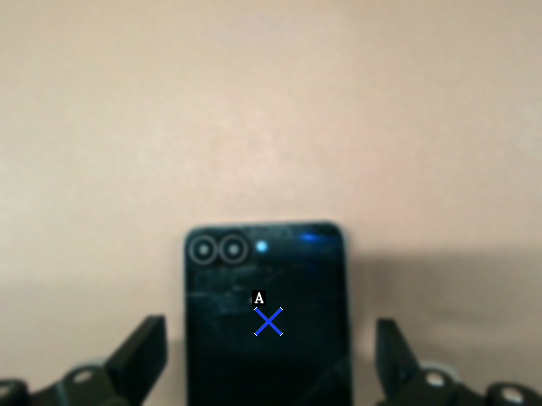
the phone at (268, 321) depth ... 15 cm
